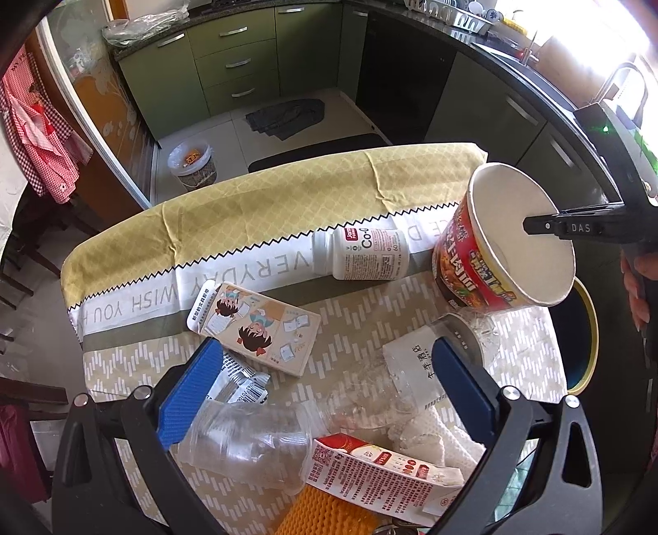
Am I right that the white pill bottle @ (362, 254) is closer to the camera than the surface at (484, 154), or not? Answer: yes
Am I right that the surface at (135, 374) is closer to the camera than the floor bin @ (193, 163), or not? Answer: yes
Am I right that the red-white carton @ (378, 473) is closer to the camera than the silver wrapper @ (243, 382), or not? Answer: yes
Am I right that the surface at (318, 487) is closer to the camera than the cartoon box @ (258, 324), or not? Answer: yes
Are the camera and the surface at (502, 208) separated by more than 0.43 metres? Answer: no
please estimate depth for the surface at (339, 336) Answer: approximately 22.4 centimetres
